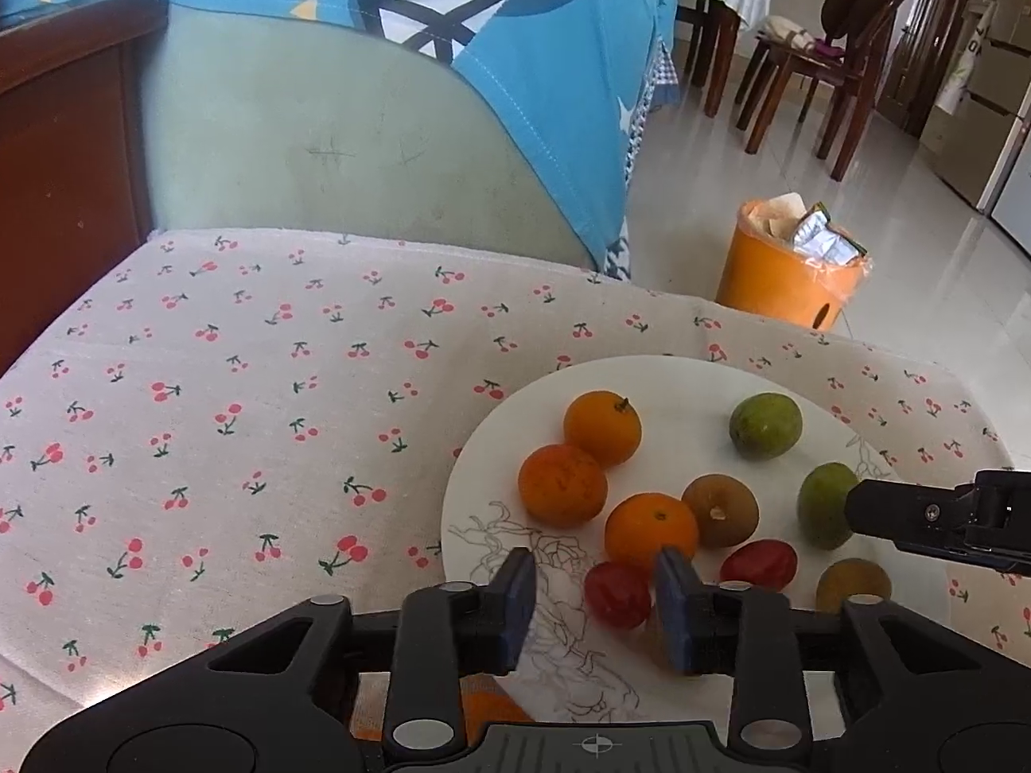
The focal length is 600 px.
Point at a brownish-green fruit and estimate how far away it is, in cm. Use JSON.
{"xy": [724, 505], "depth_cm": 21.0}
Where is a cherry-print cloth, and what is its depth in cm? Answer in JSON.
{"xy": [233, 433], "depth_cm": 21.6}
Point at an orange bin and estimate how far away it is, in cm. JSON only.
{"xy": [768, 278], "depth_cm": 72.7}
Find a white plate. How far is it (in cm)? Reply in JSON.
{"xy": [582, 670], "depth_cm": 17.2}
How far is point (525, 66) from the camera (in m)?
0.262
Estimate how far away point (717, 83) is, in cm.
216.5
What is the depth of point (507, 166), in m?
0.300
